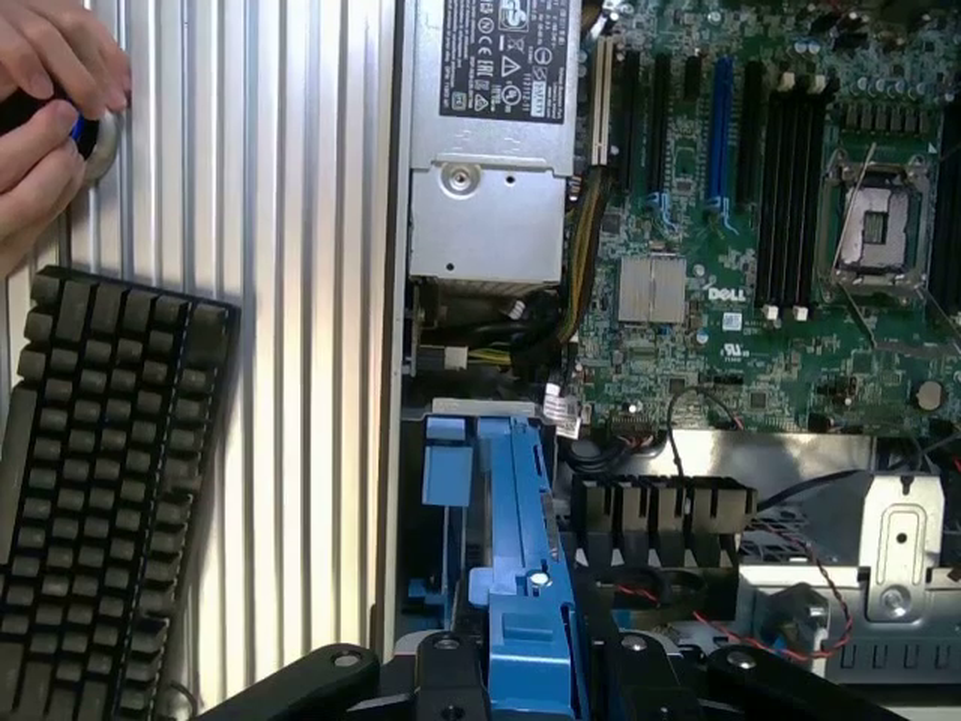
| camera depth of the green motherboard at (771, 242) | 39 centimetres |
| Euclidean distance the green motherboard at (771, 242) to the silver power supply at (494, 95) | 24 centimetres |
